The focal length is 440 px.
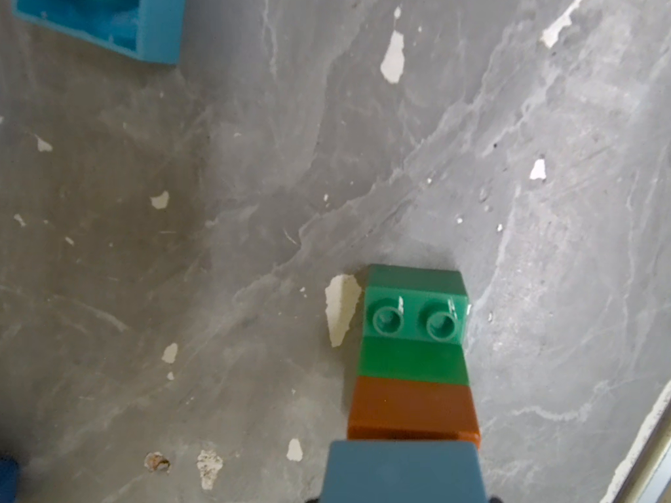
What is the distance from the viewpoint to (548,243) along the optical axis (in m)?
0.14

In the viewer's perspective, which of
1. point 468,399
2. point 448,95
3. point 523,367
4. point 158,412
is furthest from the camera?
point 158,412

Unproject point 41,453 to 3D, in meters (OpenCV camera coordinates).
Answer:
(-0.119, 0.079, 0.194)

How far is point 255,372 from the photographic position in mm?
167

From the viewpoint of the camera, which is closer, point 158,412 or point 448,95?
point 448,95

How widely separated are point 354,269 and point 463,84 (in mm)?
64

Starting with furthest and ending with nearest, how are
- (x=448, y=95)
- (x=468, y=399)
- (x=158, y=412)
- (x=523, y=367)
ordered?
(x=158, y=412) → (x=523, y=367) → (x=448, y=95) → (x=468, y=399)

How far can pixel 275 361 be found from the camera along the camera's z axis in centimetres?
16.5

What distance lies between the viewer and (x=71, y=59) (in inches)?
5.68

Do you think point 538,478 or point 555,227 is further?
point 538,478

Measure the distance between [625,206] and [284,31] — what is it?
0.377 feet

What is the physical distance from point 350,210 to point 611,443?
131mm

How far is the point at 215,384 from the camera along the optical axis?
171mm

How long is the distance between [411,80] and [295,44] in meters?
0.04

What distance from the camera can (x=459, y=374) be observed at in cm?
11.4

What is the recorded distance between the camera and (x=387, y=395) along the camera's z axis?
10.8 cm

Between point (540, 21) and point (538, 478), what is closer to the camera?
point (540, 21)

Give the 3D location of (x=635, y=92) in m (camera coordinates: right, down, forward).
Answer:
(0.088, -0.044, 0.120)

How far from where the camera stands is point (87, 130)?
0.492 ft

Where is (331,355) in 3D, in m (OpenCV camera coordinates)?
(0.000, 0.036, 0.160)

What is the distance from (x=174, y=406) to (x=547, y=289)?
0.14 metres

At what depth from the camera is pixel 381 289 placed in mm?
130

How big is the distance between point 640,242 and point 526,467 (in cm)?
9.3
